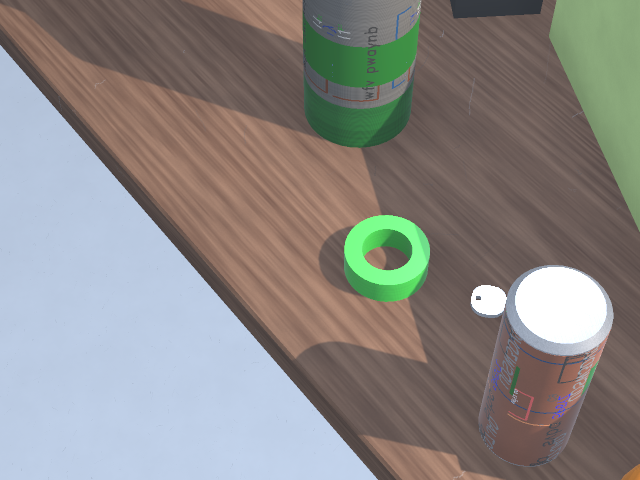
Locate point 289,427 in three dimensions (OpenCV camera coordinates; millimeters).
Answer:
(-41, 249, 1573)

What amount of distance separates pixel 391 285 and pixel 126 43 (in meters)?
0.295

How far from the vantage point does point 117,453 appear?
155.0cm

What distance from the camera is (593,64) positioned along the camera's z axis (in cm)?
80.5

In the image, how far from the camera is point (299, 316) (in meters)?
0.738

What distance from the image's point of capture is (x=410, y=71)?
2.575 ft

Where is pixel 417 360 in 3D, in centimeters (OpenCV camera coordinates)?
(5.9, 7.3, 72.0)

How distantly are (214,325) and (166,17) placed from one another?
825mm

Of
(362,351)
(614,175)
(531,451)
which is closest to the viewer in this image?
(531,451)

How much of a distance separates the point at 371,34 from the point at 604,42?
0.163 metres

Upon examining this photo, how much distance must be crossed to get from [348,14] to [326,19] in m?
0.018

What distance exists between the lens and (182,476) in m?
1.531

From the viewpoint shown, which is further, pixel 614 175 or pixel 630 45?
pixel 614 175

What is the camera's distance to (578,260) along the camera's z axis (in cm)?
76.3

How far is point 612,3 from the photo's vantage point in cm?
75.5

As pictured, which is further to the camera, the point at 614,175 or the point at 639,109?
the point at 614,175

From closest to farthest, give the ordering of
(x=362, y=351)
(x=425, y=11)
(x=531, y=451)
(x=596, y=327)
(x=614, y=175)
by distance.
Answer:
1. (x=596, y=327)
2. (x=531, y=451)
3. (x=362, y=351)
4. (x=614, y=175)
5. (x=425, y=11)

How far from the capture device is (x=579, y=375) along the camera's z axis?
593 millimetres

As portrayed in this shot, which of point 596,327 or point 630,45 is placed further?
point 630,45

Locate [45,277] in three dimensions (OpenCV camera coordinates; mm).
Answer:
(-398, 54, 1713)

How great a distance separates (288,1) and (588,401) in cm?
38.9

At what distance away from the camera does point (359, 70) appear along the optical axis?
29.78 inches

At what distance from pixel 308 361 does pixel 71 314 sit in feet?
3.338
